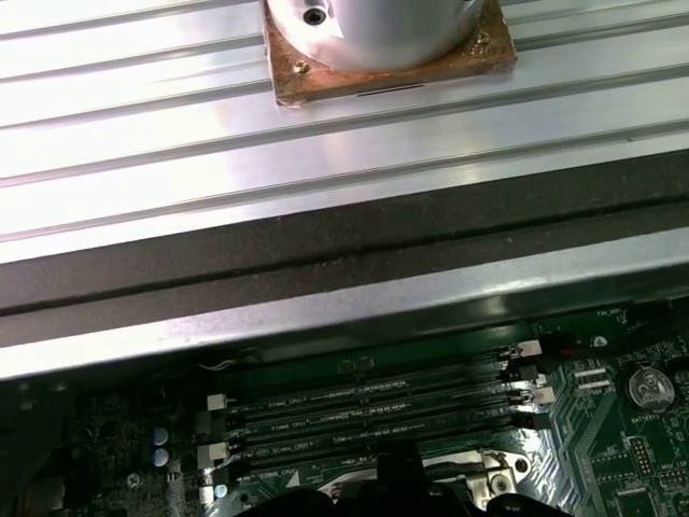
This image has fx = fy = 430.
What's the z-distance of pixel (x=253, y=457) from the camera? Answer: Looks like 19.5 centimeters.
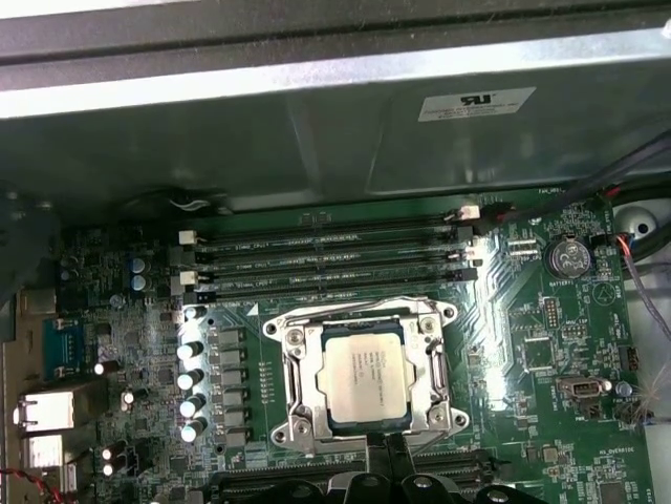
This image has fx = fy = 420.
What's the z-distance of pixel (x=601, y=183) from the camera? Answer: Looks like 15.0 centimeters.
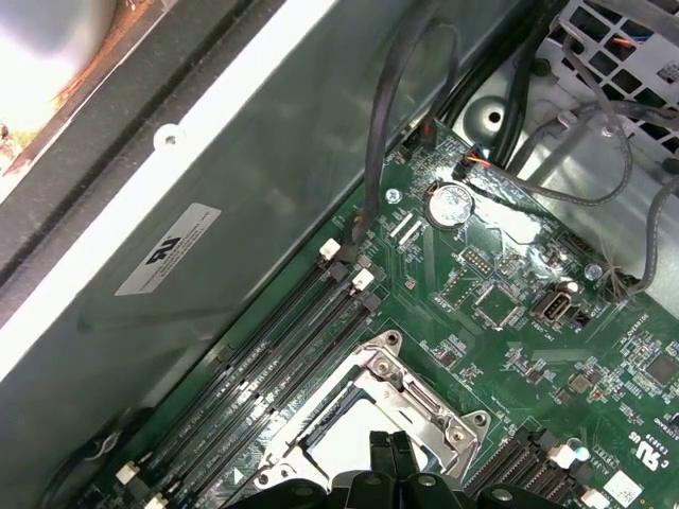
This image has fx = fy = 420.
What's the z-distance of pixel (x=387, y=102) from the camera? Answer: Looks like 11.7 centimeters.
